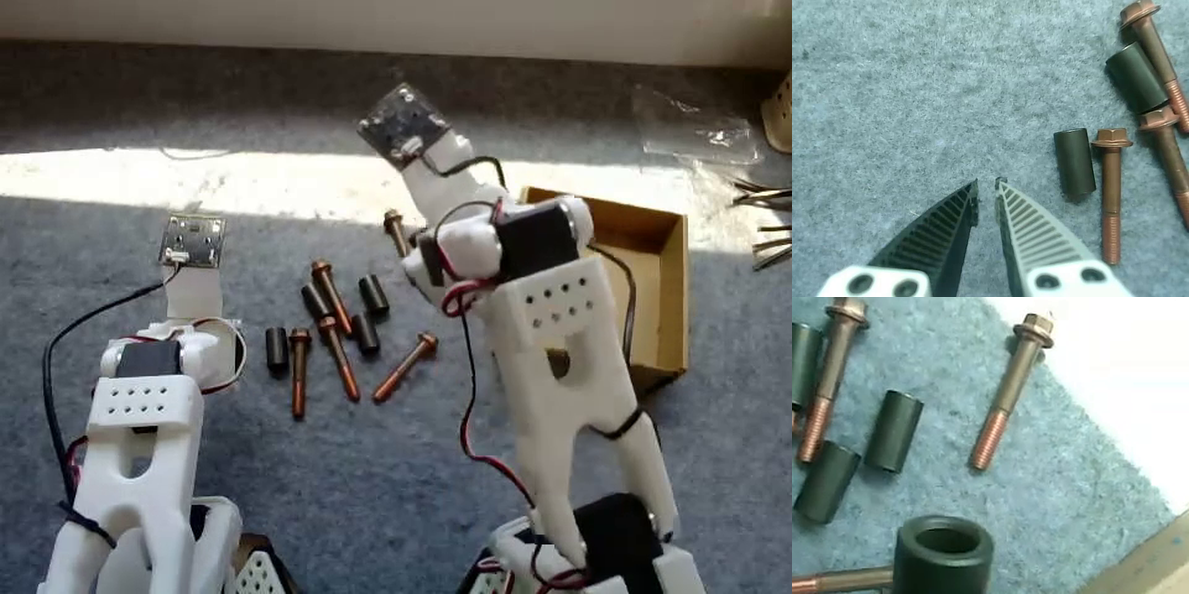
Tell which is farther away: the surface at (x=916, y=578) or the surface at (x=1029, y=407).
the surface at (x=1029, y=407)
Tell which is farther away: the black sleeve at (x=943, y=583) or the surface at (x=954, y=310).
the surface at (x=954, y=310)
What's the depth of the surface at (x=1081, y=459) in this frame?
286 millimeters
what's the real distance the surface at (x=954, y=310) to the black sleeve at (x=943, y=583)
193 millimeters
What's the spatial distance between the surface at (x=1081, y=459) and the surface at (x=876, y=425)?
100 millimeters
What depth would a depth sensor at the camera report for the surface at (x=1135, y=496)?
290 millimeters
